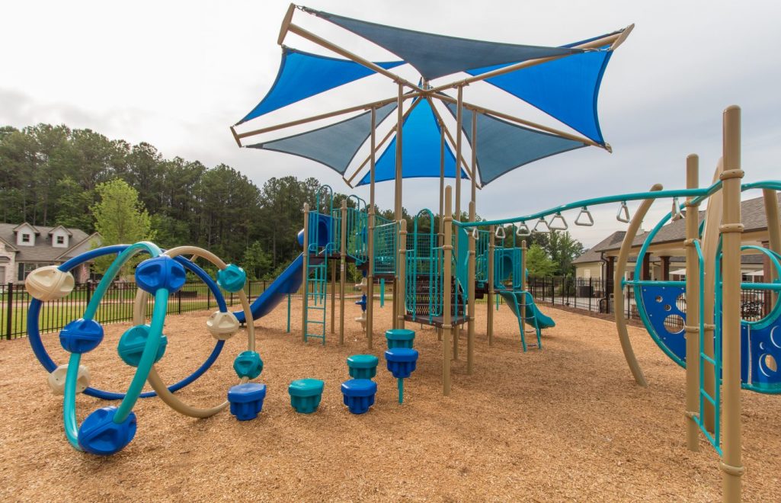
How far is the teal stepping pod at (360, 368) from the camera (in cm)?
437.5
